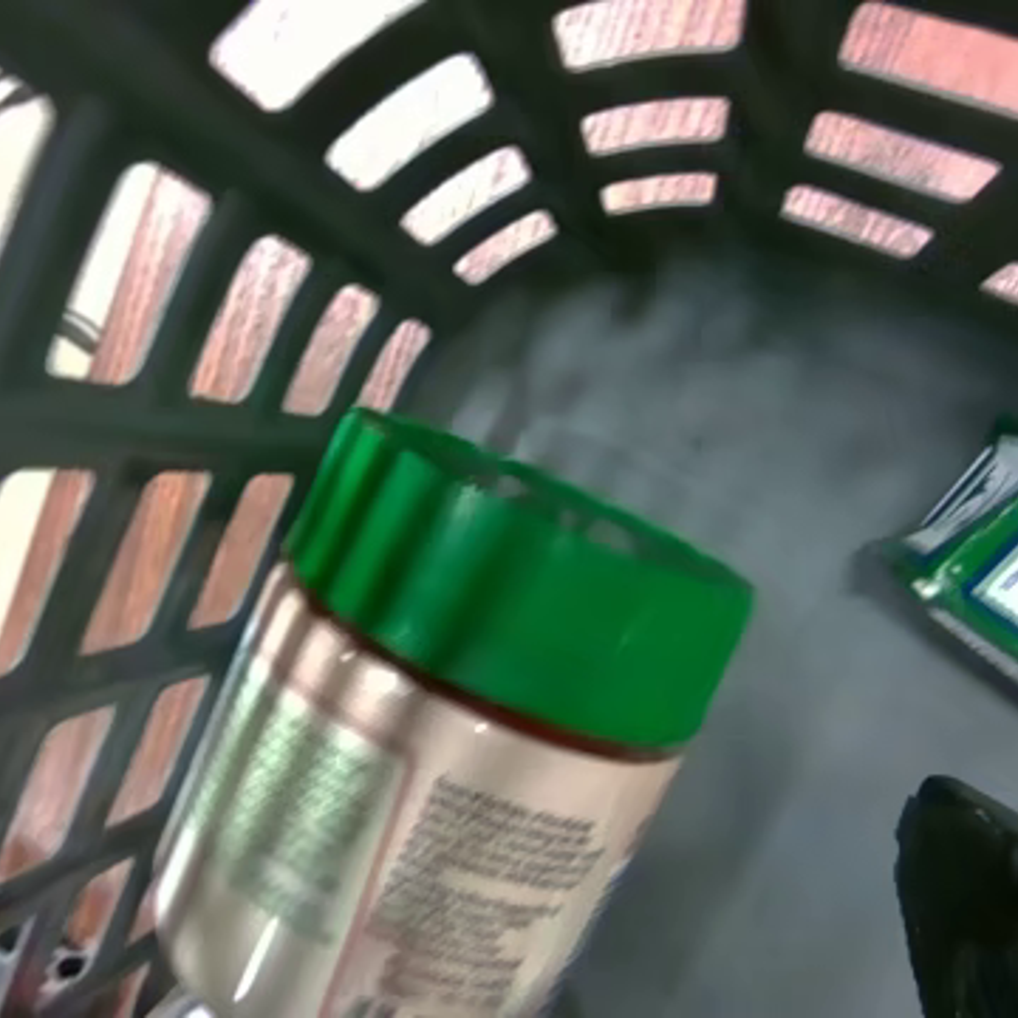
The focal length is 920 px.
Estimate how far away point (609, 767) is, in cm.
11.3
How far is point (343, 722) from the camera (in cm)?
11.3
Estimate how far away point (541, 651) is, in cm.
10.7
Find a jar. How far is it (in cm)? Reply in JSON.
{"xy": [490, 640], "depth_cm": 10.7}
